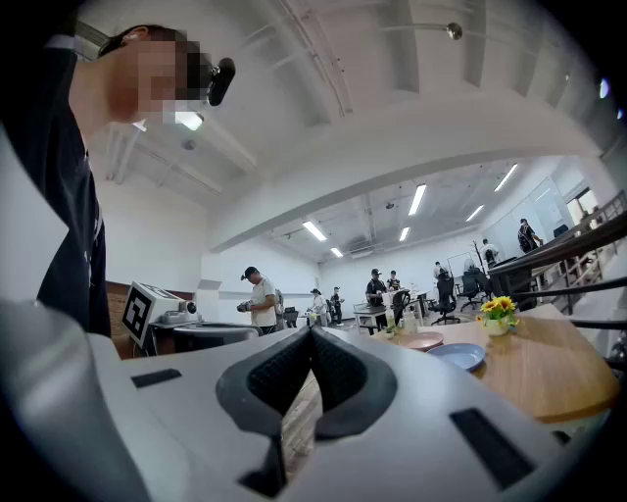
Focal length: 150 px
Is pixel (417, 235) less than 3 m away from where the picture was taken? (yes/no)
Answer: no
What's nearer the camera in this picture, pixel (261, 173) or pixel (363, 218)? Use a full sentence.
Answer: Pixel (261, 173) and pixel (363, 218) differ in depth, and the closer of them is pixel (261, 173).
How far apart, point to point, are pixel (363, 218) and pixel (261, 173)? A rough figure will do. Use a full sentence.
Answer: A string stretched from pixel (363, 218) to pixel (261, 173) would measure 3.6 m.
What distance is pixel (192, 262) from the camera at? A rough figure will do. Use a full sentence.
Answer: The range from the camera to pixel (192, 262) is 2.1 m.
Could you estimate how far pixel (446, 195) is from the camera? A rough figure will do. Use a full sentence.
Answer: Looking through the camera, pixel (446, 195) is about 3.9 m away.
